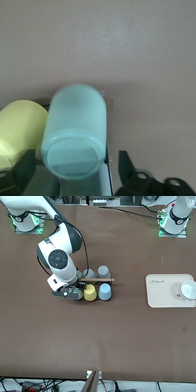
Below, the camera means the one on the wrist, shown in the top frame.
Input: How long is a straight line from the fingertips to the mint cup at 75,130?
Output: 4.3 centimetres
